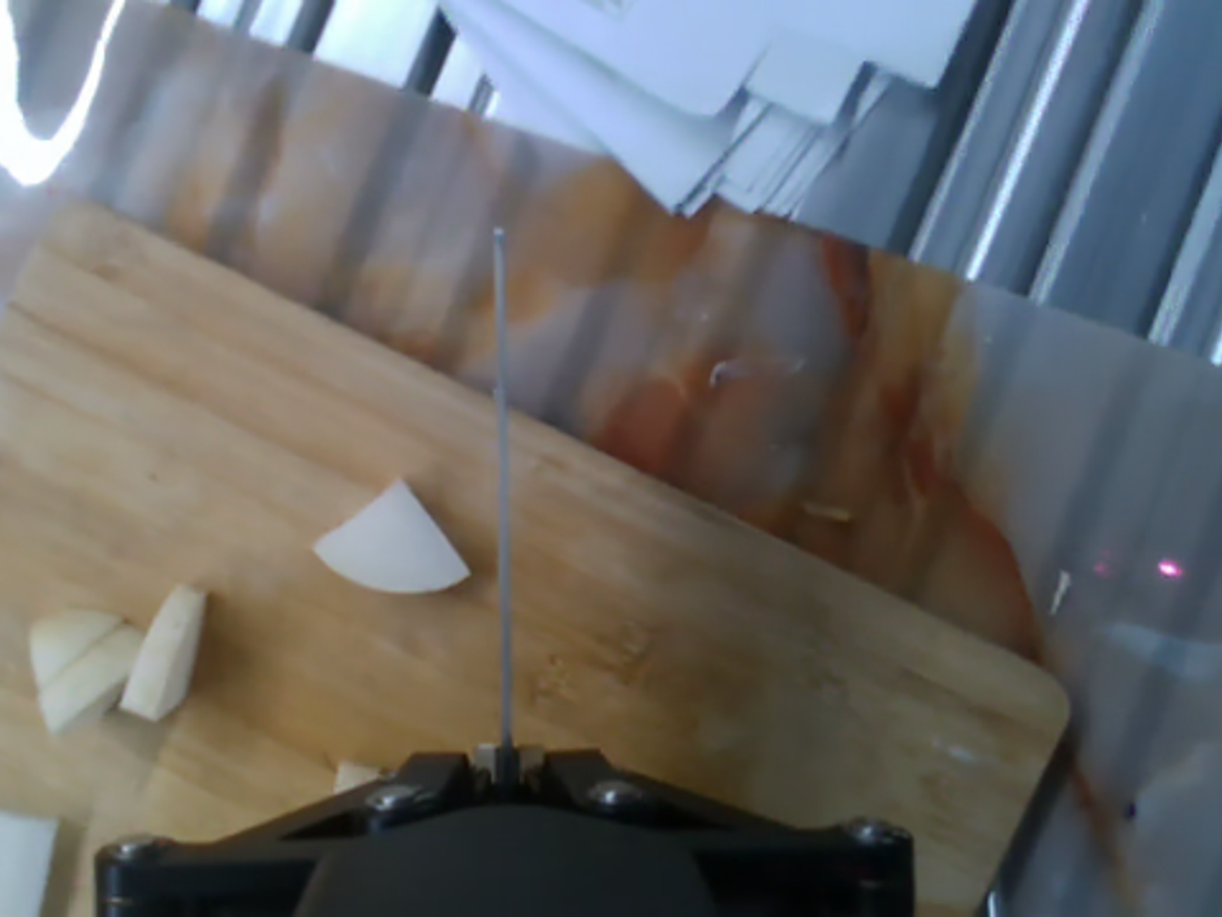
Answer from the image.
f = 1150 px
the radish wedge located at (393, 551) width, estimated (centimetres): 2.7
